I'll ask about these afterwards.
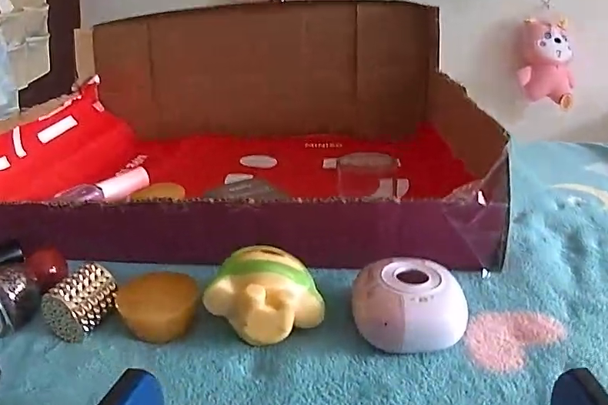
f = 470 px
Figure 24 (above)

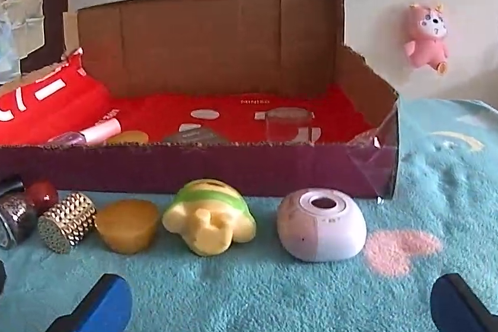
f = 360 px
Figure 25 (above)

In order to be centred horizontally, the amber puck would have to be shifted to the right.
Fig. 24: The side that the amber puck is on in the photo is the left.
